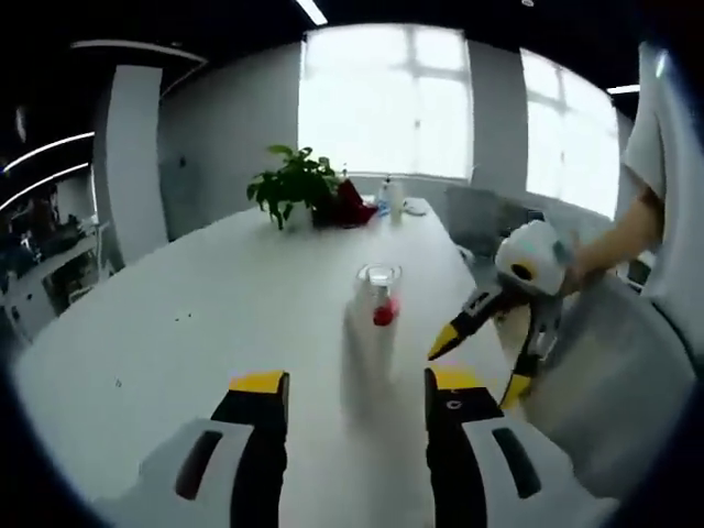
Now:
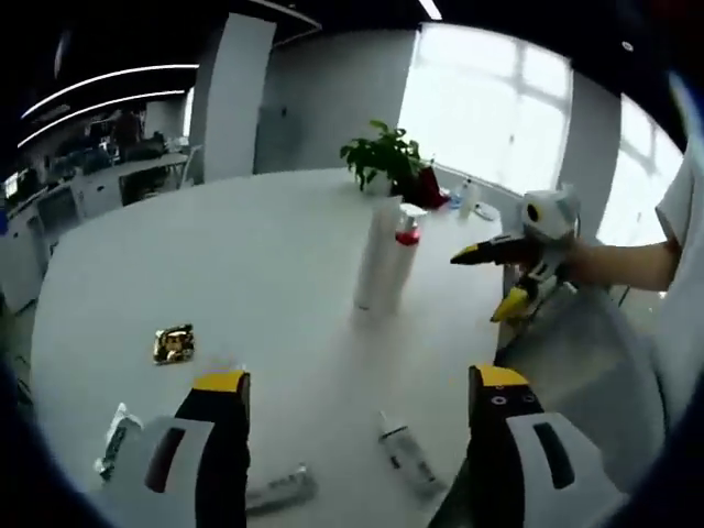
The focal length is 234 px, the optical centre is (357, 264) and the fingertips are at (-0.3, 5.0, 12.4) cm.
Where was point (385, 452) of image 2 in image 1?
out of view
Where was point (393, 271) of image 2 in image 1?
[377, 358]
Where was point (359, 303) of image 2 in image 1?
[349, 409]
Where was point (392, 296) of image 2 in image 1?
[381, 383]
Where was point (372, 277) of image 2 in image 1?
[357, 377]
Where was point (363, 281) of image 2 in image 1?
[348, 384]
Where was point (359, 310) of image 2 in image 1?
[350, 415]
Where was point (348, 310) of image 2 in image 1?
[334, 416]
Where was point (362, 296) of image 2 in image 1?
[351, 401]
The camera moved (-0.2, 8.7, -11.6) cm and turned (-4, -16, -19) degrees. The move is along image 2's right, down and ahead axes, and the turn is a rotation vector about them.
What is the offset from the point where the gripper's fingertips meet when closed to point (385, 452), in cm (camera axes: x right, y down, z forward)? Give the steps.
Same point in image 1: out of view, so can't triangulate
Depth ~ 18.2 cm
Right of the camera ~ 3.0 cm
Down from the camera ~ 19.5 cm
Offset = (right, down, depth) - fingertips = (3.0, 19.5, 18.2) - (-0.3, 5.0, 12.4) = (3.3, 14.5, 5.8) cm
Between the fingers? no
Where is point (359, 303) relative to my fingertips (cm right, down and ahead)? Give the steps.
Same point in image 1: (349, 409)
Lens distortion: too large to triangulate
Depth ~ 32.6 cm
Right of the camera = (x - centre x) * depth / focal length = (359 - 357) * 32.6 / 234 = 0.3 cm
Down from the camera = (y - centre y) * depth / focal length = (303 - 264) * 32.6 / 234 = 5.4 cm
Offset = (right, down, depth) - fingertips = (0.3, 5.4, 32.6) - (-0.3, 5.0, 12.4) = (0.6, 0.4, 20.2) cm
Between the fingers? no
